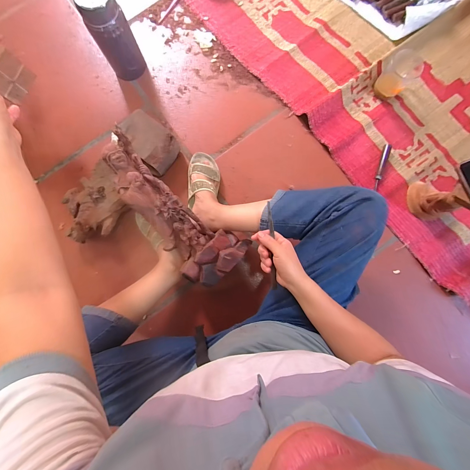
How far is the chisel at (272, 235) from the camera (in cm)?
47.0
